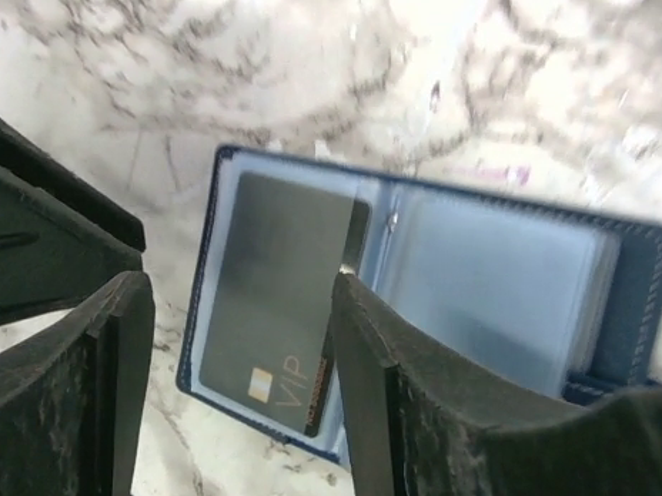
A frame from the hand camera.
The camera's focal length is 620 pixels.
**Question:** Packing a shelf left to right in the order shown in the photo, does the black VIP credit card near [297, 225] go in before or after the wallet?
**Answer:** Before.

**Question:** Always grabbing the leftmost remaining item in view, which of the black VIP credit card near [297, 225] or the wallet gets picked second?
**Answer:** The wallet.

